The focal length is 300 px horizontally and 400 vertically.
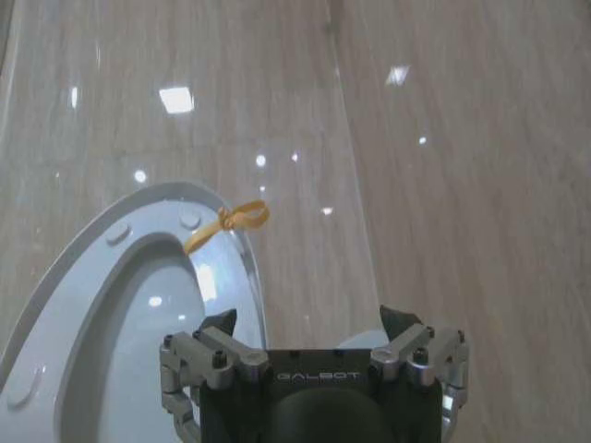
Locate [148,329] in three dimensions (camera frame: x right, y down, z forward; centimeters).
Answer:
(-25.8, 12.9, 51.2)

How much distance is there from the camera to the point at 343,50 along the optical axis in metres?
0.828

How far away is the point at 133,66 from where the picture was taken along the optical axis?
887 mm

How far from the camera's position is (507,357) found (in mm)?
315

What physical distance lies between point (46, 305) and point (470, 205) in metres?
0.649

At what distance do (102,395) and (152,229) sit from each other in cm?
22.2

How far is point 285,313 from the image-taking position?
27.22 inches

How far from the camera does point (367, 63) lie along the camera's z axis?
657 millimetres

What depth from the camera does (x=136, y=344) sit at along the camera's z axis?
1.652 ft

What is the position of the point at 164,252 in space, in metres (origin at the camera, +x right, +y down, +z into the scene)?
(-0.249, 0.032, 0.556)

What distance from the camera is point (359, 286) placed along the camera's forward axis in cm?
72.1

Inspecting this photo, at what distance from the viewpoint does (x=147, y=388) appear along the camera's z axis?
47.8cm

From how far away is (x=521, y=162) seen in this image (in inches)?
10.95

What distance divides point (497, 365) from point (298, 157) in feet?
1.965

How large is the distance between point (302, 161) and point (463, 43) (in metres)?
0.508

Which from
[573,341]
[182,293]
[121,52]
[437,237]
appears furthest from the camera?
[121,52]

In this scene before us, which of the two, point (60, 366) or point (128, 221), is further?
point (128, 221)

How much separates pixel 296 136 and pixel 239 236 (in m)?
0.391

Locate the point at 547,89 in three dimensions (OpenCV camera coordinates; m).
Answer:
(0.210, -0.088, 0.247)

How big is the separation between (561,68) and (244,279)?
16.40 inches

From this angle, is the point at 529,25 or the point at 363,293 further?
the point at 363,293

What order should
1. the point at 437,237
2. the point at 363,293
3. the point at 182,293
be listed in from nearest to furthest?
1. the point at 437,237
2. the point at 182,293
3. the point at 363,293
